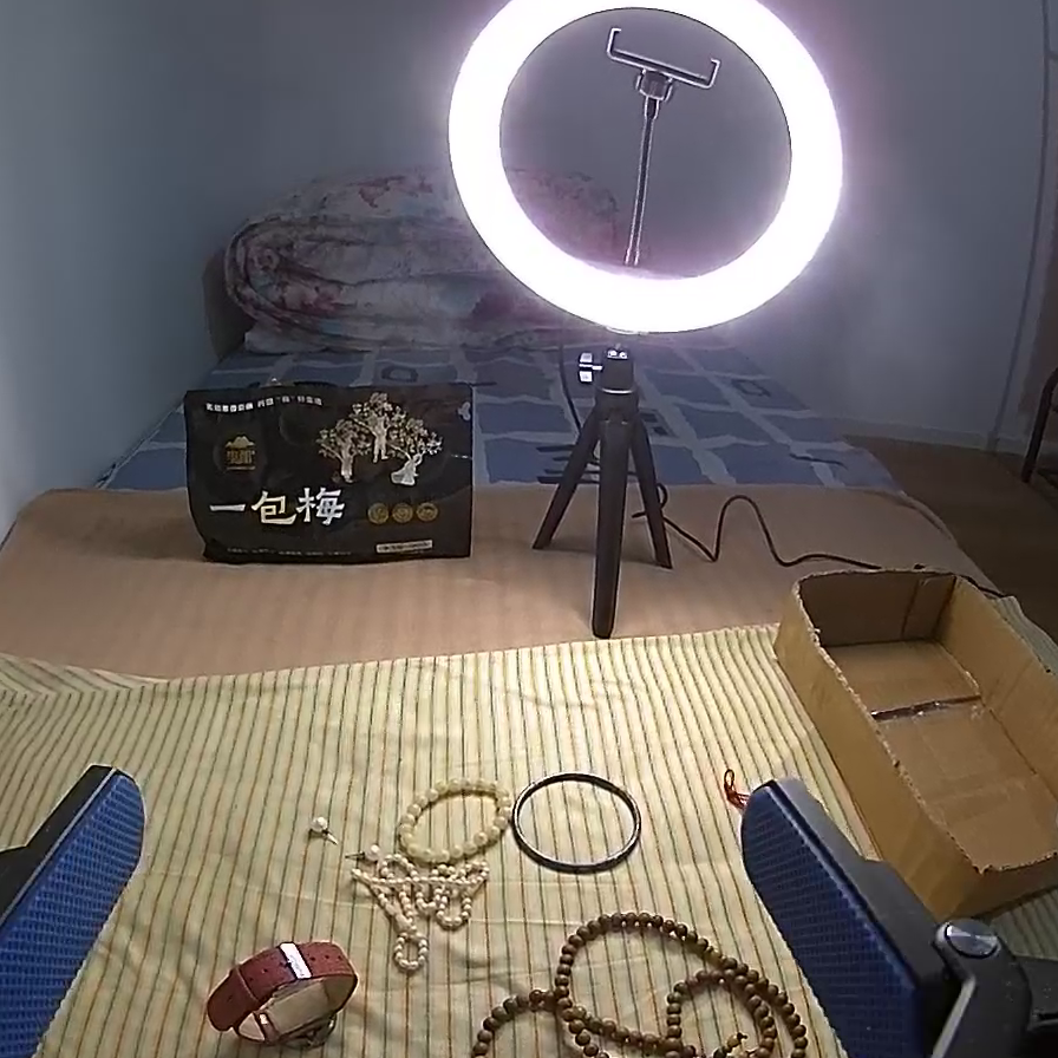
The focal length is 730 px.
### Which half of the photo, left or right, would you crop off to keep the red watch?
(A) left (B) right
(B) right

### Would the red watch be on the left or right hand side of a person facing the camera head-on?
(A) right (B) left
(A) right

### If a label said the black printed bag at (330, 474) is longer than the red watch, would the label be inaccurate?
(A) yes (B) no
(B) no

